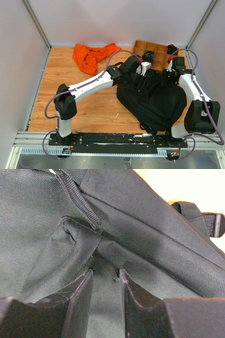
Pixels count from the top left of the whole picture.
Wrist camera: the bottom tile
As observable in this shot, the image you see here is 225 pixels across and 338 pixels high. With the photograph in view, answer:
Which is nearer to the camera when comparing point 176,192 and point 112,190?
point 112,190

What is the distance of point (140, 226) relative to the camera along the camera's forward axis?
12.2 centimetres

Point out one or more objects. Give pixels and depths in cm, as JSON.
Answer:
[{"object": "webbing strap", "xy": [79, 198], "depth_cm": 11.3}, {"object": "bag", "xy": [17, 239], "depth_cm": 15.4}]

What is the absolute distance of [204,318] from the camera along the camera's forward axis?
3.1cm

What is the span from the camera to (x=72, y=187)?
0.364 ft

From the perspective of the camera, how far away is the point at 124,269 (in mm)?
141

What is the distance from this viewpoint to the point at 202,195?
0.188 metres

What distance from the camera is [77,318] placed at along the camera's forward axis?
9.2 cm

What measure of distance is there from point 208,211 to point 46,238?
0.651 ft

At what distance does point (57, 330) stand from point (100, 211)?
88mm

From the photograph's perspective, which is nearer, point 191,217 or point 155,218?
point 155,218

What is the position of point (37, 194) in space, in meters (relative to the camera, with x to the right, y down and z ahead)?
(-0.062, -0.050, 0.125)

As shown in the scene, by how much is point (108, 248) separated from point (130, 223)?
31 millimetres

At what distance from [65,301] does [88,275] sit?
57 millimetres

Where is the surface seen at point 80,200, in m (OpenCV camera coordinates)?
(-0.024, -0.040, 0.114)

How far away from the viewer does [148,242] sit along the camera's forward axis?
0.423 feet

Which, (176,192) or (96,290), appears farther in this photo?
(176,192)

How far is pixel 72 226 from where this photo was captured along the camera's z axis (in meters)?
0.134
